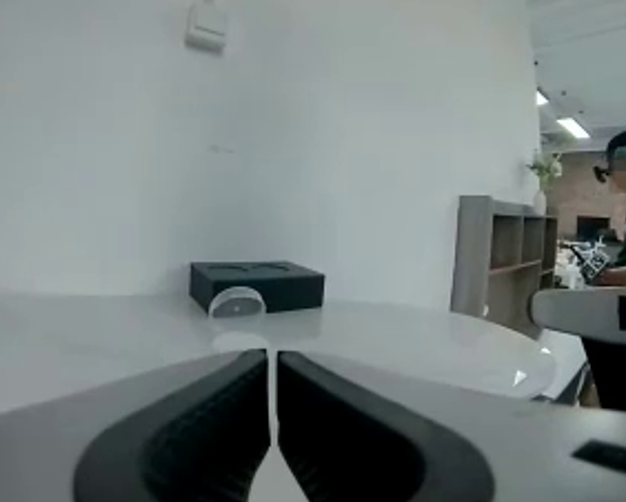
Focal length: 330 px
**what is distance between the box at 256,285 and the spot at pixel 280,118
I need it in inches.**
Around 15.7in.

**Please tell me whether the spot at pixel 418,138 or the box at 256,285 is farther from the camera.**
The spot at pixel 418,138 is more distant.

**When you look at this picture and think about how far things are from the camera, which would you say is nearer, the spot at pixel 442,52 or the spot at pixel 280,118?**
Closer: the spot at pixel 280,118

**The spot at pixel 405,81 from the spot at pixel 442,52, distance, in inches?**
It comes to 11.9in.

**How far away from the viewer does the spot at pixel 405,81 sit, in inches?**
Somewhere near 38.6in.

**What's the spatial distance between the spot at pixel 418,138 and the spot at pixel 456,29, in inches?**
Somewhere around 23.1in.

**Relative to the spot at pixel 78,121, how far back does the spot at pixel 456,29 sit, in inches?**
Estimated 25.7in.

